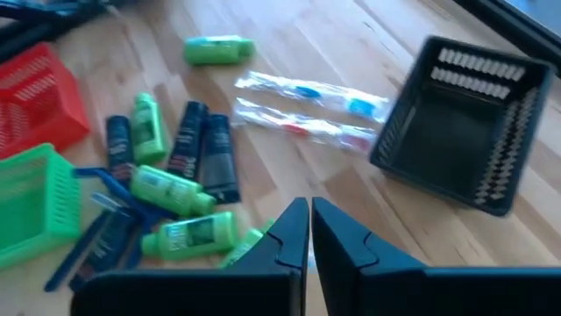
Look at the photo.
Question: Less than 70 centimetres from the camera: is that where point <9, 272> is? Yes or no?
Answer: Yes

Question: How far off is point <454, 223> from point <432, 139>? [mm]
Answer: Approx. 88 millimetres

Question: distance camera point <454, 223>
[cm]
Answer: Approx. 26.6 centimetres

